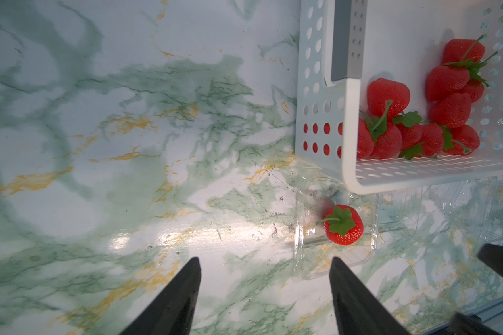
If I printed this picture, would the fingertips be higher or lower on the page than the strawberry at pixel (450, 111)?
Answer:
lower
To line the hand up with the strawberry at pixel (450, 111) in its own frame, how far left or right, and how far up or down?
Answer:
right 9.4 inches, up 1.2 inches
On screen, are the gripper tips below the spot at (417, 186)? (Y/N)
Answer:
Y
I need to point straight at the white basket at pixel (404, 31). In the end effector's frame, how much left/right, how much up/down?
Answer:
right 6.8 inches, up 4.5 inches
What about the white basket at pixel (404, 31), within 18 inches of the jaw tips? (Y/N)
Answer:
Y
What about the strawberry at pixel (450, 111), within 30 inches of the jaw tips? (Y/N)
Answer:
Y
